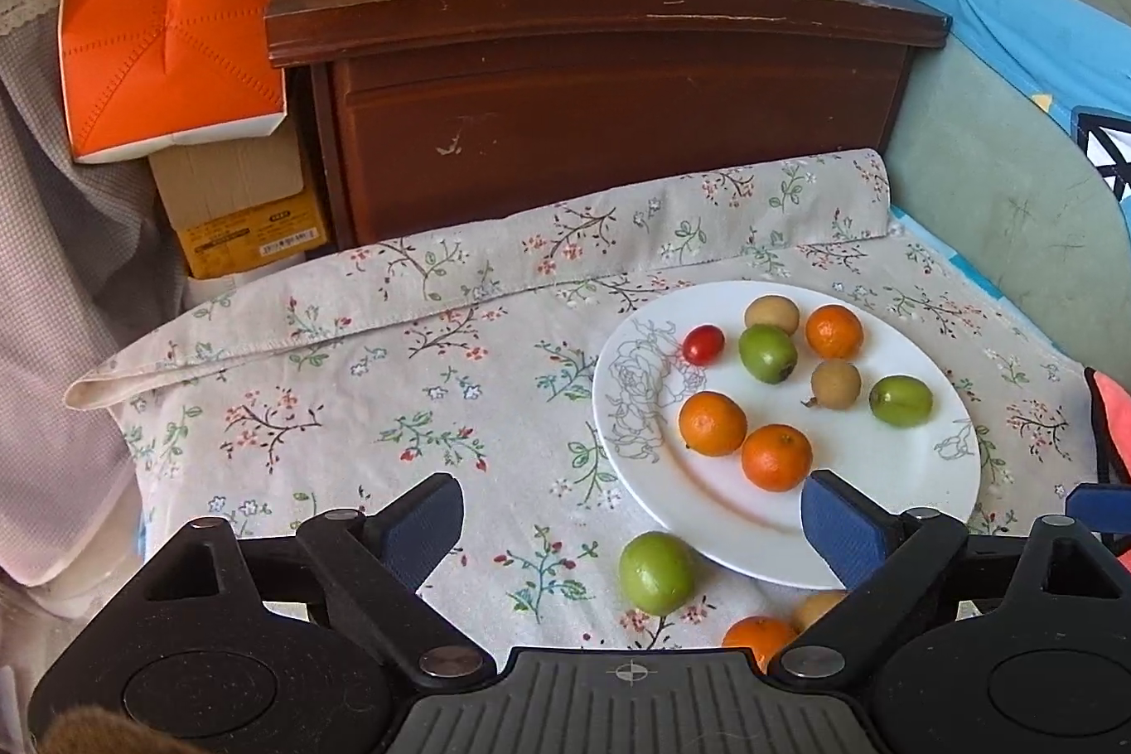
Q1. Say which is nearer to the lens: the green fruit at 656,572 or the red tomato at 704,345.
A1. The green fruit is nearer the lens.

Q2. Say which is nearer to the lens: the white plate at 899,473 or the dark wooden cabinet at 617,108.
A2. The white plate is nearer the lens.

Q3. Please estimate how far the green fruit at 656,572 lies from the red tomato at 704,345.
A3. 13.4 centimetres or so.

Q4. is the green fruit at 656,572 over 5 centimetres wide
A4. no

